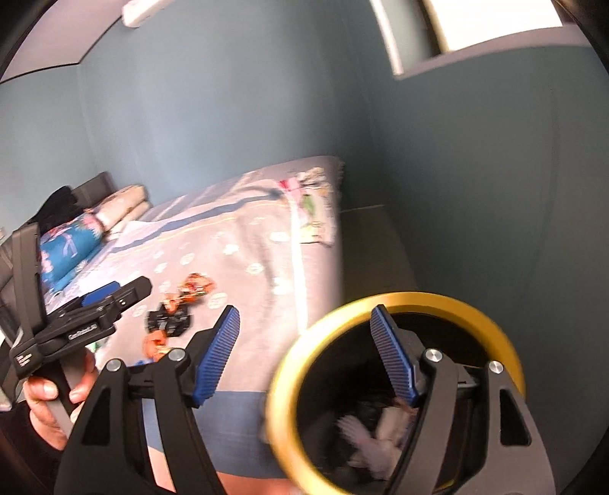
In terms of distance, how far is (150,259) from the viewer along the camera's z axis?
2.485 feet

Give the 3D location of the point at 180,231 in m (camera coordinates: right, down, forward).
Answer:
(-0.514, -0.065, 0.863)

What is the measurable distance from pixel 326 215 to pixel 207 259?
1.245 feet

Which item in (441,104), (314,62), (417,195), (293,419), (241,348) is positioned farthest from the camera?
(314,62)

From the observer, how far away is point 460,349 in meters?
0.227

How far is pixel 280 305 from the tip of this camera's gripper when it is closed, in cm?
28.8

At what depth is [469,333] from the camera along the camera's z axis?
215 mm

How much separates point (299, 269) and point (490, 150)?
17.32 inches

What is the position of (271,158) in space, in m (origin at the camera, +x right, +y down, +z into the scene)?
(-0.254, -0.649, 1.632)

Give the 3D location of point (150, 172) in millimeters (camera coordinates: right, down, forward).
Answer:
(-1456, -697, 1762)

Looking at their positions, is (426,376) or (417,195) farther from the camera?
(417,195)

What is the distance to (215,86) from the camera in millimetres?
1337

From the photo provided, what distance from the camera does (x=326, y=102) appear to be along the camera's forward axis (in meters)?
1.363

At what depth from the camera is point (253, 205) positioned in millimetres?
796

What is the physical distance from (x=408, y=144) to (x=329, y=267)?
0.573 meters

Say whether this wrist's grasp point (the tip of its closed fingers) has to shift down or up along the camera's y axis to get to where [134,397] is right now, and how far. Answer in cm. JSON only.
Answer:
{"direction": "down", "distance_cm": 2.3}

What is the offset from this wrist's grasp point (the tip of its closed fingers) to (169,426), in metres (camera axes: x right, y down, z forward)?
(-0.040, 0.015, -0.086)

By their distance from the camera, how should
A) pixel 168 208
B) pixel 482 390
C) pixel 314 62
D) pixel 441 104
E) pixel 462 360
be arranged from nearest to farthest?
1. pixel 482 390
2. pixel 462 360
3. pixel 441 104
4. pixel 314 62
5. pixel 168 208

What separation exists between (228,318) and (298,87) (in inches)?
64.90

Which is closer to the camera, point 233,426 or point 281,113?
point 233,426

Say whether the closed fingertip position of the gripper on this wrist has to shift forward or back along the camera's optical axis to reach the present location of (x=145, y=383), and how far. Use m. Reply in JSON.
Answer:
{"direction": "back", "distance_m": 0.068}

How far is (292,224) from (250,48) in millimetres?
1476

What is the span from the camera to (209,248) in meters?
0.661

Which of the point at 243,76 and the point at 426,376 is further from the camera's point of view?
the point at 243,76

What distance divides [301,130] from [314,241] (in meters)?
1.200

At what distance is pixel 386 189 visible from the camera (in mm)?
1454

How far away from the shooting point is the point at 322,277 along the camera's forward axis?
0.507 metres
